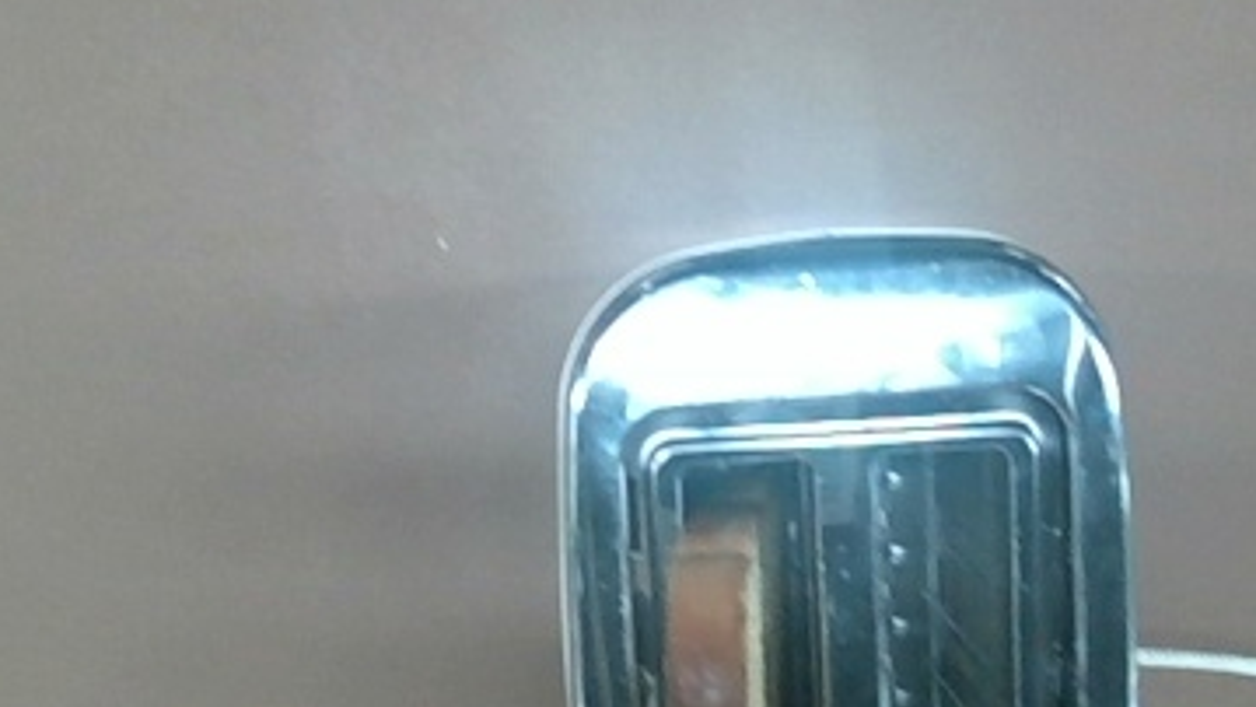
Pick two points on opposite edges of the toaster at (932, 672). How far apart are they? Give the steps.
Real span: about 15.5 cm
Edges: (568, 686), (1134, 665)
Apparent span = sqrt((1134 - 568)^2 + (686 - 665)^2) = 566 px
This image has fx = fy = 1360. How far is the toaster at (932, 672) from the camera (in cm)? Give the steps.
Depth = focal length * real span / apparent span = 1360 * 15.5 / 566 = 37.2 cm
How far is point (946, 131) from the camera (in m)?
0.528
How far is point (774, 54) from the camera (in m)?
0.526
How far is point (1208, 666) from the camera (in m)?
0.549
